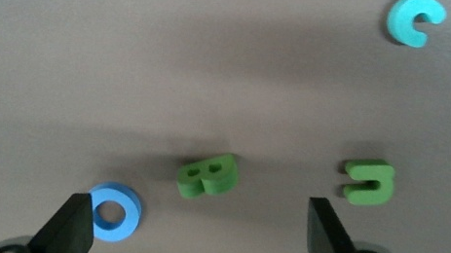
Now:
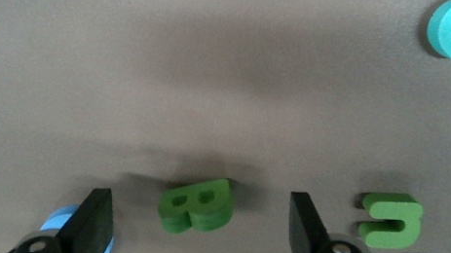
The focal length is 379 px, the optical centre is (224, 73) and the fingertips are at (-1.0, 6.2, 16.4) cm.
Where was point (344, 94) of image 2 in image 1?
[323, 79]
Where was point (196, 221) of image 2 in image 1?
[208, 186]
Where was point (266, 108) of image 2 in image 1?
[260, 94]
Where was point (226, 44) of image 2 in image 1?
[224, 43]
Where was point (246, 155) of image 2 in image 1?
[247, 133]
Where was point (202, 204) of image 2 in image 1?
[212, 173]
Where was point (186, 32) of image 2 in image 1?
[191, 35]
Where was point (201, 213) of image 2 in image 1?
[212, 180]
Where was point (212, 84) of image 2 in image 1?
[215, 76]
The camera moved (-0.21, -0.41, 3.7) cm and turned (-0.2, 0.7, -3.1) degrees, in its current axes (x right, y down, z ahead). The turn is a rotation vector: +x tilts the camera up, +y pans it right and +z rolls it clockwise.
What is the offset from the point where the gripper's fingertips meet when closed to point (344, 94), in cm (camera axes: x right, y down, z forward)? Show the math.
In image 1: (323, 79)
Lens distortion: small
With the camera's turn undone = (323, 79) rotated by (0.2, -0.7, 3.1) degrees = (318, 83)
Shift in x = 318 - 344 = -26 px
Pixels from centre = 318 - 224 = 94 px
Depth = (focal length * move right - pixels from centre * move ahead) / shift = (379 * (-0.21) - 94 * 3.7) / (-26) = (-79.59 - 347.8) / (-26) = -427.39 / (-26) = 16.4 cm
Right of the camera = (x - centre x) * depth / focal length = (344 - 224) * 16.4 / 379 = 5.2 cm
Down from the camera = (y - centre y) * depth / focal length = (94 - 73) * 16.4 / 379 = 0.9 cm
From the fingertips = (right, down, depth) - fingertips = (5.2, 0.9, 16.4) - (-1.0, 6.2, 16.4) = (6.2, -5.3, 0.0) cm
If I closed now, would that point be between the fingertips? no
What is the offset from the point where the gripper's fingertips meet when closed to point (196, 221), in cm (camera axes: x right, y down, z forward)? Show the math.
In image 1: (208, 186)
Lens distortion: small
With the camera's turn undone = (208, 186) rotated by (0.2, -0.7, 3.1) degrees = (197, 183)
Shift in y = 183 - 221 = -38 px
Pixels from centre = 183 - 73 = 110 px
Depth = (focal length * move down - pixels from centre * move ahead) / shift = (379 * (-0.41) - 110 * 3.7) / (-38) = (-155.39 - 407) / (-38) = -562.39 / (-38) = 14.8 cm
Right of the camera = (x - centre x) * depth / focal length = (196 - 224) * 14.8 / 379 = -1.1 cm
Down from the camera = (y - centre y) * depth / focal length = (221 - 73) * 14.8 / 379 = 5.8 cm
From the fingertips = (right, down, depth) - fingertips = (-1.1, 5.8, 14.8) - (-1.0, 6.2, 16.4) = (-0.1, -0.4, -1.6) cm
If I closed now, would that point be between the fingertips? yes
